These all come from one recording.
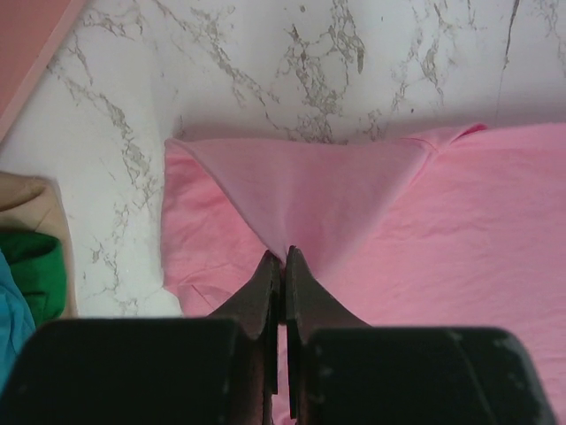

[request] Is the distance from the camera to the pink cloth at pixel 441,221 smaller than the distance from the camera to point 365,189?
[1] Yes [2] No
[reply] 2
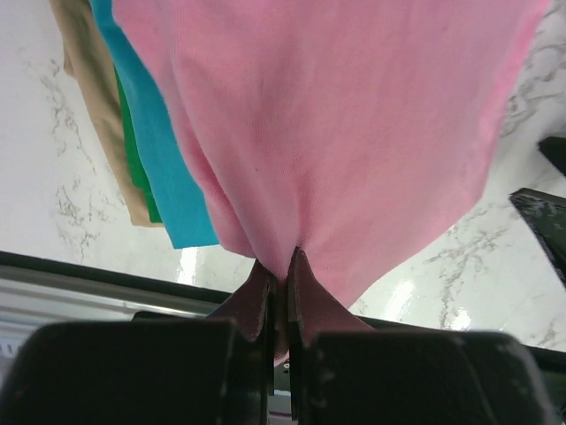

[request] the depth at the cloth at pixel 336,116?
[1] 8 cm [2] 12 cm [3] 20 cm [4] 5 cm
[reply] 3
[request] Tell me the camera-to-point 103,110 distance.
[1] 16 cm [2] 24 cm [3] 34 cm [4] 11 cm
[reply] 2
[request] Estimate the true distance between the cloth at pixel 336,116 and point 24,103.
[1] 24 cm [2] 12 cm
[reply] 1
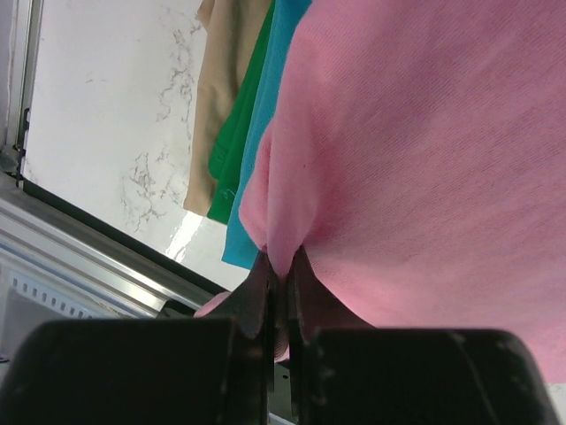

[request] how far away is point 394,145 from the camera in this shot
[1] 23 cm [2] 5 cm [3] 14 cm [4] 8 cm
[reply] 3
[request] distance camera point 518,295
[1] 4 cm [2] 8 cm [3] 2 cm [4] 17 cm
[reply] 4
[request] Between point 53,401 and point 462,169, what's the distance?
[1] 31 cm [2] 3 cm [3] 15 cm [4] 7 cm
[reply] 3
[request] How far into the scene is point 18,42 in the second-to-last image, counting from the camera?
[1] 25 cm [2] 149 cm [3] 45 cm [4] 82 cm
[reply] 1
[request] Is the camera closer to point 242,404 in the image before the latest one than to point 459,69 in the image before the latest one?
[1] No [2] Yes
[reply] 2
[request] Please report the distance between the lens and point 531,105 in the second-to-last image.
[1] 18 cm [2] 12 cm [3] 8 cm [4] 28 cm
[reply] 4
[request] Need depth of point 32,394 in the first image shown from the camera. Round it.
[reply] 3 cm
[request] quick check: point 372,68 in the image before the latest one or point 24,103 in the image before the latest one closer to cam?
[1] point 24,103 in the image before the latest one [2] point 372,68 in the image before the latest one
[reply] 2
